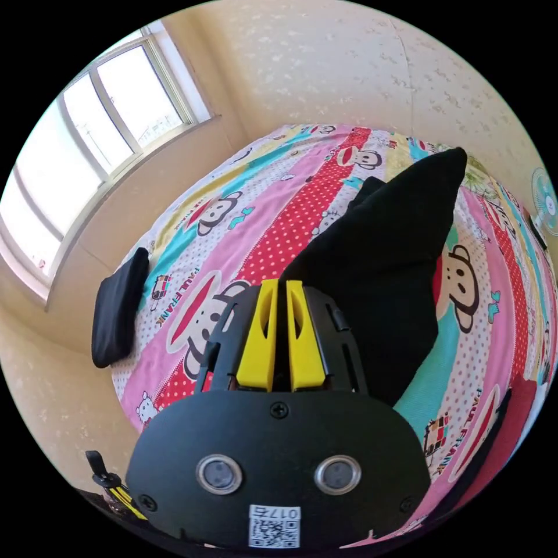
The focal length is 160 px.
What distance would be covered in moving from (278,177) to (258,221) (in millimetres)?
294

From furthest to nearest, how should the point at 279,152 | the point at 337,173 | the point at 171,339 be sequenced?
the point at 279,152
the point at 337,173
the point at 171,339

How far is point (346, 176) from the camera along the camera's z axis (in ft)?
1.671

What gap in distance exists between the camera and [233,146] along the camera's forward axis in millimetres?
1350

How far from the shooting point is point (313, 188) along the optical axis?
51.4 cm

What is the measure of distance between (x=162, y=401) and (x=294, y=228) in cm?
58.3

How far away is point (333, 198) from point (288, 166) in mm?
369

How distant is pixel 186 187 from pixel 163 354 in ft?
4.953

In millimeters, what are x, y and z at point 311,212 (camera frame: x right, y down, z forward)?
(99, -217, 449)

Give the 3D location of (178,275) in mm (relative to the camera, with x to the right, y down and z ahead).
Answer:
(-340, -33, 484)

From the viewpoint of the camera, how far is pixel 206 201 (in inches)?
26.04

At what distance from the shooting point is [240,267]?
42.0cm

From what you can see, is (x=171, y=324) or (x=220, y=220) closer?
(x=171, y=324)

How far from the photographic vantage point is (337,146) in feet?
2.213

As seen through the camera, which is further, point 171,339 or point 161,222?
point 161,222

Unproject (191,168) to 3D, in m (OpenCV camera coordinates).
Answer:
(-0.826, -1.097, 1.164)

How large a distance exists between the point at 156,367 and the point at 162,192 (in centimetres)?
144.6

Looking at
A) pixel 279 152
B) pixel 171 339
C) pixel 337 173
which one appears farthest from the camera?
pixel 279 152

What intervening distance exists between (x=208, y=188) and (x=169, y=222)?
277 millimetres

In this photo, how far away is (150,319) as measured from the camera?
0.422 m

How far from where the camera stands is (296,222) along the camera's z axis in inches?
17.42

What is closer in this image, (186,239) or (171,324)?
(171,324)

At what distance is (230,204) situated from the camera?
1.938 feet
